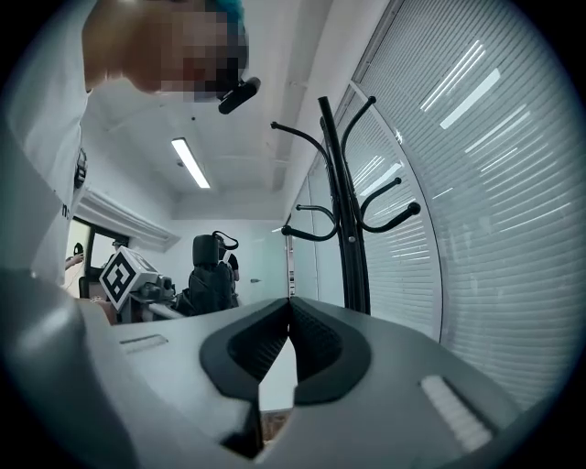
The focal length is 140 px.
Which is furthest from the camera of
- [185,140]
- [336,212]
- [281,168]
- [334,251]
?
[281,168]

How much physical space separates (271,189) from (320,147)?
4575 mm

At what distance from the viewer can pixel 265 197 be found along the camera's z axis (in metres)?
4.64

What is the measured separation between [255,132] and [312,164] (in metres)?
1.78

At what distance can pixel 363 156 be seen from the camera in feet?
2.78

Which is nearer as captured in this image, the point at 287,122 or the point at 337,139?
the point at 337,139

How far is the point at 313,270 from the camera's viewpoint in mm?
1926

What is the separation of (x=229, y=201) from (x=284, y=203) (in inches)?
72.68

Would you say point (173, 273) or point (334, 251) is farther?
point (173, 273)

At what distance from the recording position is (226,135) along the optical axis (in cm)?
251.9

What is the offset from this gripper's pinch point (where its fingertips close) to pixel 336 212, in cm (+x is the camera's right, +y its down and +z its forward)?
(12.7, -10.4, 25.6)

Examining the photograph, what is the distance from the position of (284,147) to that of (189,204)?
3.65m

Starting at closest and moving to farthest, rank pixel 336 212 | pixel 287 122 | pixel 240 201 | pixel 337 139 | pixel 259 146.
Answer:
pixel 337 139, pixel 336 212, pixel 287 122, pixel 259 146, pixel 240 201

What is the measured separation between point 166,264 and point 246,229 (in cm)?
283.1

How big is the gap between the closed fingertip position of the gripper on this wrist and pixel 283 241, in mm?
4158

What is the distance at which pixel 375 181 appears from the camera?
766 mm

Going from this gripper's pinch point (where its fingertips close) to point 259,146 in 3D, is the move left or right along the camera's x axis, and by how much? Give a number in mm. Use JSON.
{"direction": "left", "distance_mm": 764}

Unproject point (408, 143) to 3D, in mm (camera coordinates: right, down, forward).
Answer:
(592, -448, 505)

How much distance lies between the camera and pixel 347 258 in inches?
12.77

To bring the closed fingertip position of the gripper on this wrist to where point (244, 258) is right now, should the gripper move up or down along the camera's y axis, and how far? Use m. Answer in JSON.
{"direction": "down", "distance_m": 0.727}

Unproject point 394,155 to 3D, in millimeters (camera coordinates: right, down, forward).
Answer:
(557, -418, 598)

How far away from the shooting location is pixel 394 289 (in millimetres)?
639

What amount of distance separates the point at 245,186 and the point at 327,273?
407.0 centimetres

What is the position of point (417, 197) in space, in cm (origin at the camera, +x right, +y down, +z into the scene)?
(58.2, -15.9, 50.0)

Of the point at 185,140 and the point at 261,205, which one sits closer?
the point at 185,140

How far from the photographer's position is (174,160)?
2.72 metres

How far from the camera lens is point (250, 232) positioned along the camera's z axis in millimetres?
4154
